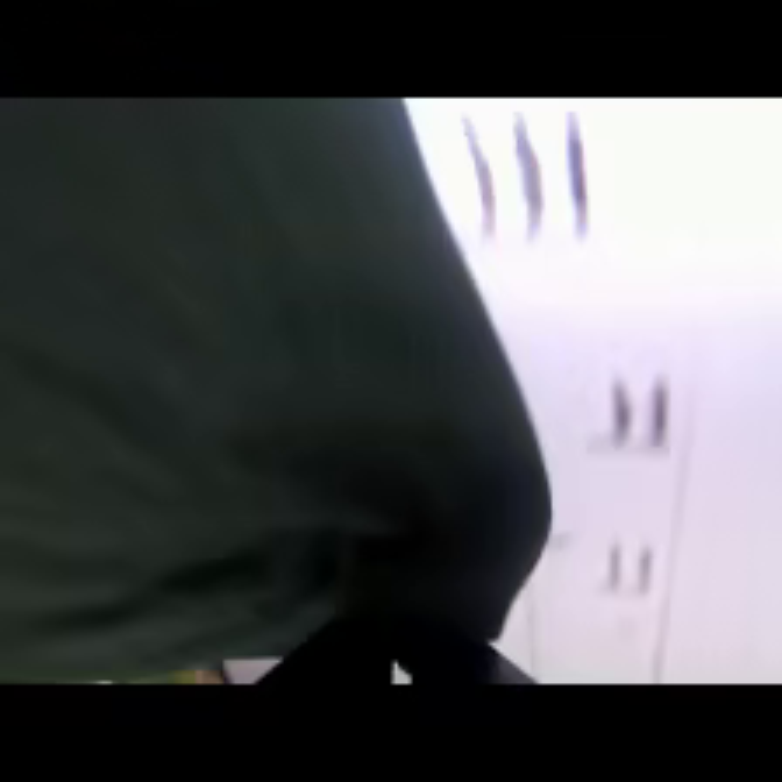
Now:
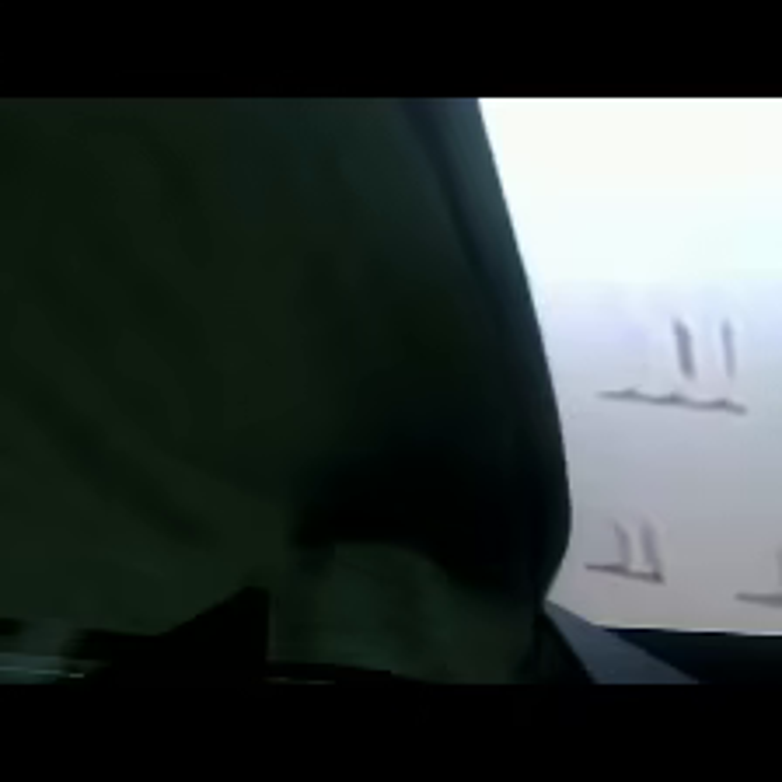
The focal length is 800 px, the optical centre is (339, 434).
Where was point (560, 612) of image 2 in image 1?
on the gripper
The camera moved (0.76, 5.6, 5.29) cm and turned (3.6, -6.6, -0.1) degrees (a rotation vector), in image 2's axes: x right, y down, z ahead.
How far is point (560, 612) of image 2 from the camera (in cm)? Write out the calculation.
In image 1: it moves with the camera, so can't triangulate
Estimated depth: about 14.5 cm
